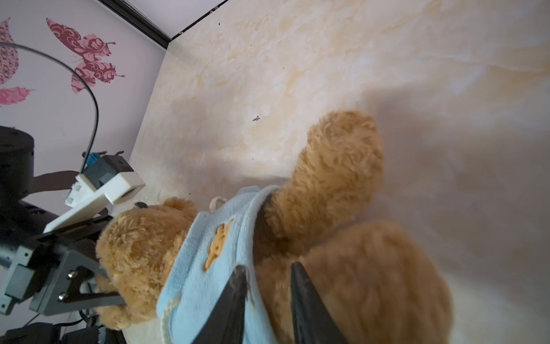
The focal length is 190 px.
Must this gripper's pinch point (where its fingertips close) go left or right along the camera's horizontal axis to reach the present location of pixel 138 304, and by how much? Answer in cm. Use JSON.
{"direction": "left", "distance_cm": 11.3}

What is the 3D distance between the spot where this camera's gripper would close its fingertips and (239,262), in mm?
15

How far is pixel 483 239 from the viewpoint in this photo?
12.3cm

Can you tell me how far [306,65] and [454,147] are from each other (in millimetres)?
179

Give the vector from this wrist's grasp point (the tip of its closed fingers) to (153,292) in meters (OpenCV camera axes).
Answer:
(-0.097, 0.055, 0.073)

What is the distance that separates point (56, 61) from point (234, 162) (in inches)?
24.95

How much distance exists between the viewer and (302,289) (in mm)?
74

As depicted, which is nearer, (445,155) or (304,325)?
(304,325)

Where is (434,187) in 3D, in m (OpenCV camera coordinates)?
(0.126, 0.017, 0.144)

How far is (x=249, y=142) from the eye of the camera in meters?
0.283

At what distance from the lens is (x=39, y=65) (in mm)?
510

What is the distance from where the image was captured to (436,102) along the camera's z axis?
157 millimetres

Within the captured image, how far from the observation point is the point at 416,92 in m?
0.167

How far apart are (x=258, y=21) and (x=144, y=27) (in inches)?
20.98

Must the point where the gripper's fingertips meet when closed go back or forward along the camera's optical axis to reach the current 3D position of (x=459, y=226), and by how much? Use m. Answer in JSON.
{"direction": "forward", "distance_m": 0.037}

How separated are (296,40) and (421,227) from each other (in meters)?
0.259

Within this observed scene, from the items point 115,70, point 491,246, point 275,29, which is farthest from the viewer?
point 115,70

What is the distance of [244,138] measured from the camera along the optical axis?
29.4 centimetres

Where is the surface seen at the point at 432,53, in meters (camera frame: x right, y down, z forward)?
(0.145, -0.089, 0.167)

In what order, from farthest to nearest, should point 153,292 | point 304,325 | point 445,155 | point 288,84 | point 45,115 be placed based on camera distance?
point 45,115 → point 288,84 → point 153,292 → point 445,155 → point 304,325

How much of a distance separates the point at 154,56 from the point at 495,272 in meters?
0.907

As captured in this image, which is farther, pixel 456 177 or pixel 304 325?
pixel 456 177

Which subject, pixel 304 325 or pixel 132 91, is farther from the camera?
pixel 132 91

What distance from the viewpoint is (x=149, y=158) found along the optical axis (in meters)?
0.512

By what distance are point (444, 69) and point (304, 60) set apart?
14.8 centimetres

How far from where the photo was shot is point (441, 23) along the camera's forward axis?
0.169m

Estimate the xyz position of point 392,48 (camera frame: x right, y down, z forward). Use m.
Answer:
(0.124, -0.106, 0.190)
